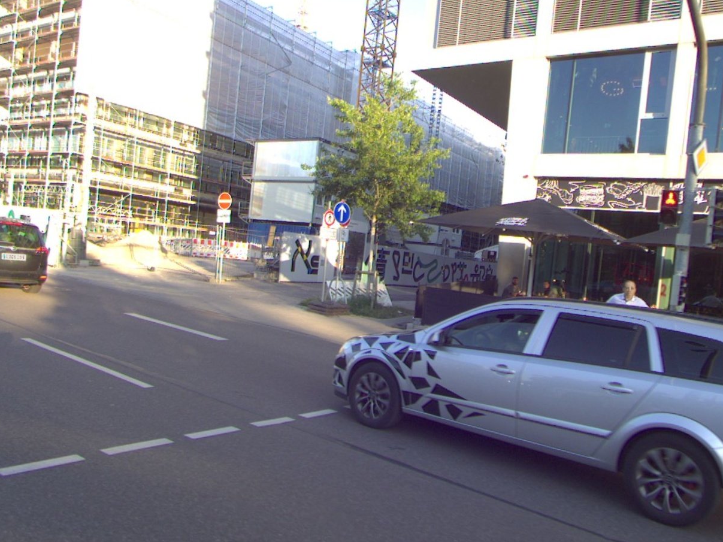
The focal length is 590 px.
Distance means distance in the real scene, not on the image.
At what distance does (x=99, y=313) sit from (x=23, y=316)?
1.86 m

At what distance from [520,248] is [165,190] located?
36741mm

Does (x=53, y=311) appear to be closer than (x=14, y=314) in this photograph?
No

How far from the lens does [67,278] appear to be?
19821 millimetres

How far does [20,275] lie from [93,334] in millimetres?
4292

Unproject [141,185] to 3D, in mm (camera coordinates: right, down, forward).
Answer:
(-17118, -6345, 46674)

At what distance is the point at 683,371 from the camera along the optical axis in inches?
162

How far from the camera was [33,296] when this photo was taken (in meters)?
13.4

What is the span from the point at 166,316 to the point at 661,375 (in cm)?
1080

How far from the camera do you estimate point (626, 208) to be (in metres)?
17.3

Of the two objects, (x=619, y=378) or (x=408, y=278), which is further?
(x=408, y=278)

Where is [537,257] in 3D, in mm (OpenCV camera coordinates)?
(4746, -355, 15778)

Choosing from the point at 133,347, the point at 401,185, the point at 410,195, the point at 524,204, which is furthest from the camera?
the point at 401,185

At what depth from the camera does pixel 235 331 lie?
39.1ft

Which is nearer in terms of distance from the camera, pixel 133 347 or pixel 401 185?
pixel 133 347

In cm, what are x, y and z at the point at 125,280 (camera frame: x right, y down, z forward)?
(-813, 32, 2072)

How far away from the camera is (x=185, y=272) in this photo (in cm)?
2481

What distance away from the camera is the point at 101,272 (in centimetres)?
2283

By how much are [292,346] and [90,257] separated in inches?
815

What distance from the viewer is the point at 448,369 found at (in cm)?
538

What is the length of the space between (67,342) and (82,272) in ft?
49.7

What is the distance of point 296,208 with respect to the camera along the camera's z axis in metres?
41.4

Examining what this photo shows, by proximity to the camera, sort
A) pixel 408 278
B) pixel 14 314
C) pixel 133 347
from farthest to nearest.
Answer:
pixel 408 278 > pixel 14 314 > pixel 133 347
